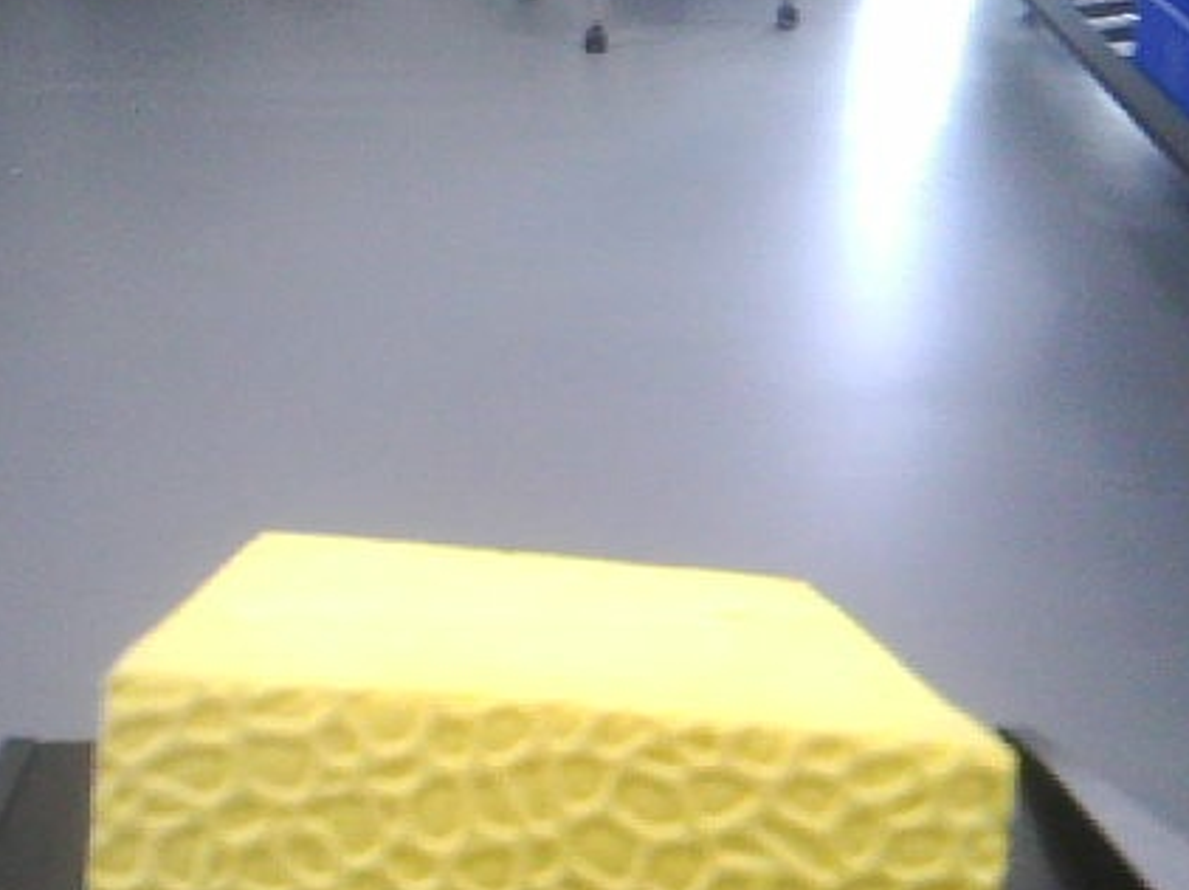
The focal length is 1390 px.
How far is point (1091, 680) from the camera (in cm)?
157.8
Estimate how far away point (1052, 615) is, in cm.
166.8
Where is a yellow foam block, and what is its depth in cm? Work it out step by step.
Location: (548, 866)
Edges: (88, 851), (1007, 851)
Size in pixels = 1007 − 88 = 919 px
Actual size ≈ 5.4 cm
Distance from the camera = focal length × actual size ÷ size in pixels = 1390 × 5.4 ÷ 919 = 8.2 cm
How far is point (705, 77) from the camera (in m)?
3.190
